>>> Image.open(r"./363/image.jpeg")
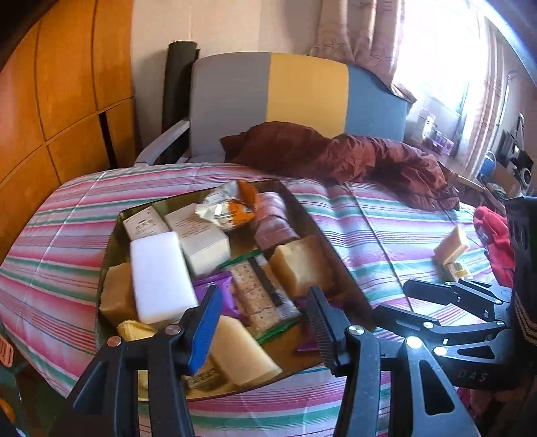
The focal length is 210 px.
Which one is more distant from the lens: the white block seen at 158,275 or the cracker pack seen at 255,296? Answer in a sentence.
For the white block seen at 158,275 versus the cracker pack seen at 255,296, the deeper object is the cracker pack.
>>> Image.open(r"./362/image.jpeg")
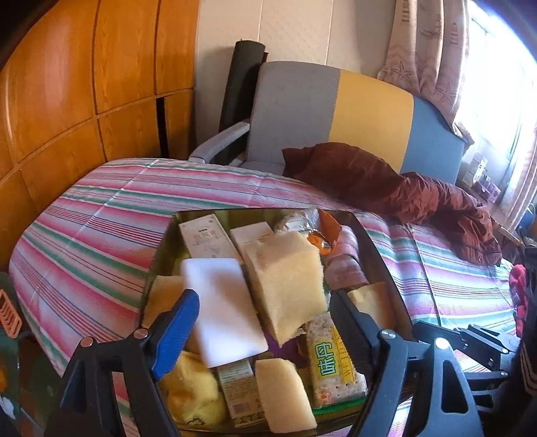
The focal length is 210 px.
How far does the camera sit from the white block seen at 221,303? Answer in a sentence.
Along the camera's viewing axis, the white block seen at 221,303 is 16.8 centimeters out.
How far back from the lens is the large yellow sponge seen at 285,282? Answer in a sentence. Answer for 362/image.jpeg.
The large yellow sponge seen at 285,282 lies at roughly 15.9 centimeters from the camera.
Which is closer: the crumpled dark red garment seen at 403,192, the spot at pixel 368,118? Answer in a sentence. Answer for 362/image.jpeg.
Of the spot at pixel 368,118 and the crumpled dark red garment seen at 403,192, the one nearer the lens is the crumpled dark red garment seen at 403,192.
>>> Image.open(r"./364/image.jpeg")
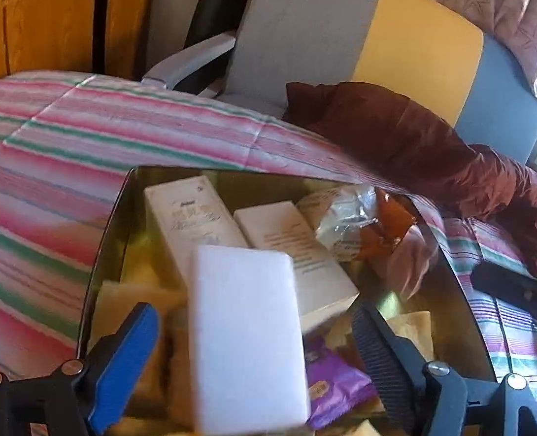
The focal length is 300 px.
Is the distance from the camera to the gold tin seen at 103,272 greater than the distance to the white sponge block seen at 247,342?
Yes
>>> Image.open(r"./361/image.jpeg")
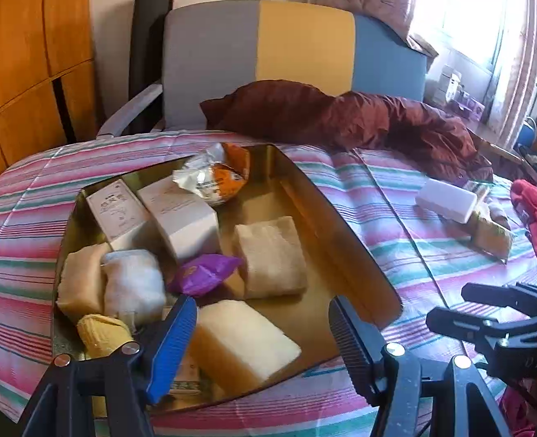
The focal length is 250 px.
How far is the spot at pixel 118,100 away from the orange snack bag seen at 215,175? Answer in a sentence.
A string stretched from the spot at pixel 118,100 to the orange snack bag seen at 215,175 would measure 127.8 centimeters.
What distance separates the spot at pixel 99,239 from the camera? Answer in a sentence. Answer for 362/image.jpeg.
Seen from the camera, the spot at pixel 99,239 lies at a depth of 29.2 centimeters.
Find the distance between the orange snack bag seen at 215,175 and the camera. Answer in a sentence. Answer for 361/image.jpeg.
The camera is separated from the orange snack bag seen at 215,175 by 25.0 centimeters.
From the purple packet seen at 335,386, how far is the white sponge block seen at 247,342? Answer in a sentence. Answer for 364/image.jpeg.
Measured point to point, the purple packet seen at 335,386 and the white sponge block seen at 247,342 are 6.6 centimeters apart.
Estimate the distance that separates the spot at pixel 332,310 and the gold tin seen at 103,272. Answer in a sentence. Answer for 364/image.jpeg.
From the spot at pixel 332,310 to the gold tin seen at 103,272 it is 14.8 centimeters.
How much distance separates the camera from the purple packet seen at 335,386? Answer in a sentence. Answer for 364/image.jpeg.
The purple packet seen at 335,386 has a depth from the camera of 15.4 centimeters.
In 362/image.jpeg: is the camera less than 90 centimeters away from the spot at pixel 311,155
Yes
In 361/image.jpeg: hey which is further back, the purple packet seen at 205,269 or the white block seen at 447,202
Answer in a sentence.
Of the purple packet seen at 205,269 and the white block seen at 447,202, the more distant from the viewpoint is the white block.
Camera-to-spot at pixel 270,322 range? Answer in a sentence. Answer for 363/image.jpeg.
The camera is separated from the spot at pixel 270,322 by 19.6 centimeters.
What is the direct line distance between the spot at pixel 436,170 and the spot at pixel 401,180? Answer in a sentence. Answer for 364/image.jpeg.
The distance separating the spot at pixel 436,170 and the spot at pixel 401,180 is roughly 5.4 centimeters.
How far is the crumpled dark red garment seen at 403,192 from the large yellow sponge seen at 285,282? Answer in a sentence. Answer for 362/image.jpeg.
Measured point to point, the crumpled dark red garment seen at 403,192 and the large yellow sponge seen at 285,282 are 32.5 centimeters apart.
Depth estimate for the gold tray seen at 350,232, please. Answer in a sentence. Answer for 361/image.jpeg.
The gold tray seen at 350,232 has a depth from the camera of 22.4 centimeters.
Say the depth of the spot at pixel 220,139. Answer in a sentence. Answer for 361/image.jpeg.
The estimated depth of the spot at pixel 220,139 from the camera is 44.8 centimeters.
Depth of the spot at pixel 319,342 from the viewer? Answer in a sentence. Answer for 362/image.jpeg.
The distance between the lens and the spot at pixel 319,342 is 16.5 centimeters.
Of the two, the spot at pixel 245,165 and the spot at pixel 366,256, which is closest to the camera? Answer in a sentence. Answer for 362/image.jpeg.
Between the spot at pixel 245,165 and the spot at pixel 366,256, the lens is nearest to the spot at pixel 366,256.
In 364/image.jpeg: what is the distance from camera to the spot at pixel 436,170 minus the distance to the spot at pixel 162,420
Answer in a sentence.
The depth gap between the spot at pixel 162,420 and the farther spot at pixel 436,170 is 23.0 centimeters.
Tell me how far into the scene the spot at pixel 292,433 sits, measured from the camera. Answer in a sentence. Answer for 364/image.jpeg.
Relative to the camera, the spot at pixel 292,433 sits at a depth of 13.6 centimeters.
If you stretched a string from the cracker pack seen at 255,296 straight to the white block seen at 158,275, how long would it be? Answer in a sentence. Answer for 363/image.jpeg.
Going straight from the cracker pack seen at 255,296 to the white block seen at 158,275 covers 10.4 centimeters.
